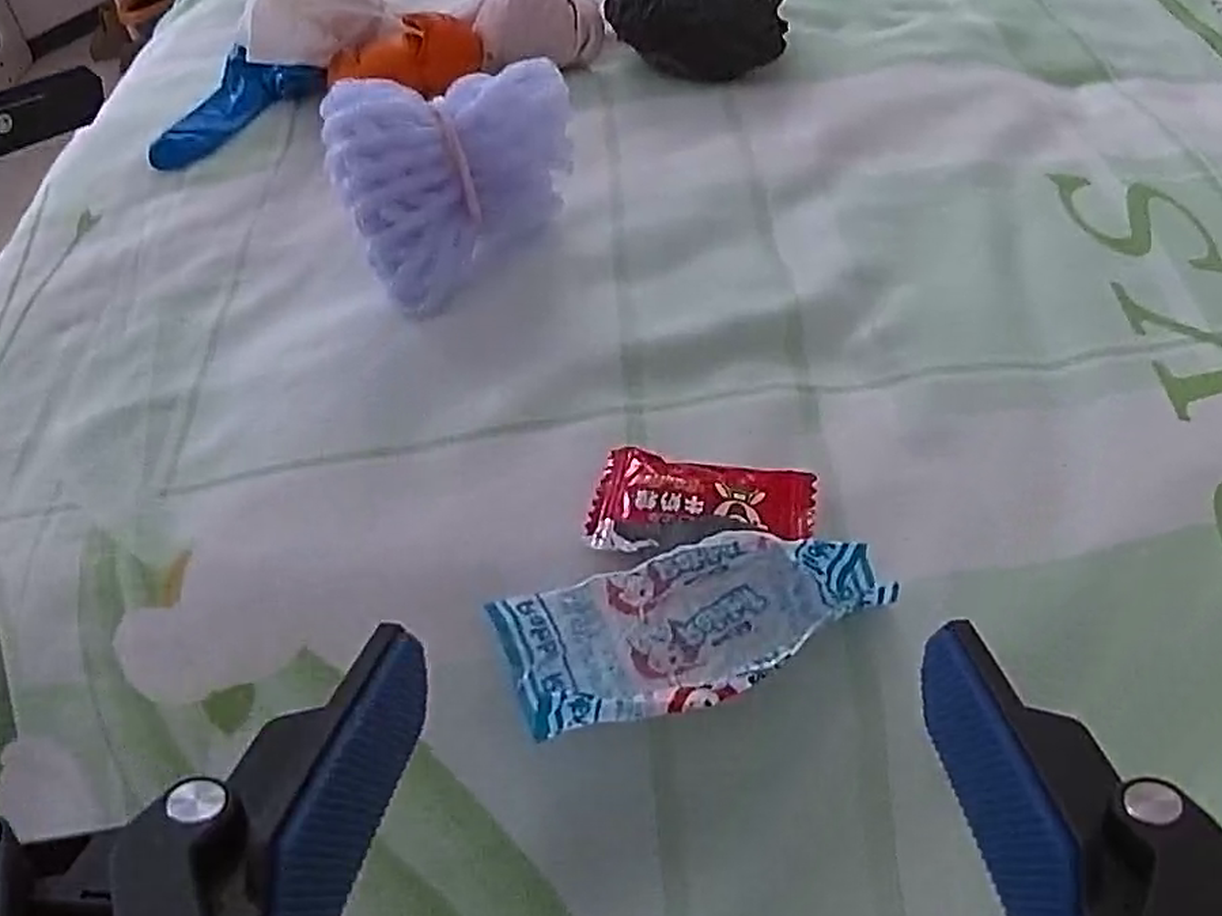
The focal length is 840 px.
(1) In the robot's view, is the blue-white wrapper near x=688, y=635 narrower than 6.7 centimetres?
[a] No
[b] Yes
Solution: [b]
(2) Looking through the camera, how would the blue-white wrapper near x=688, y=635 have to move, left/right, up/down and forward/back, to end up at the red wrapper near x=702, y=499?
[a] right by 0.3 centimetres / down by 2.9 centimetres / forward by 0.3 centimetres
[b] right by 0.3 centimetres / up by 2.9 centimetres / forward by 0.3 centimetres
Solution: [b]
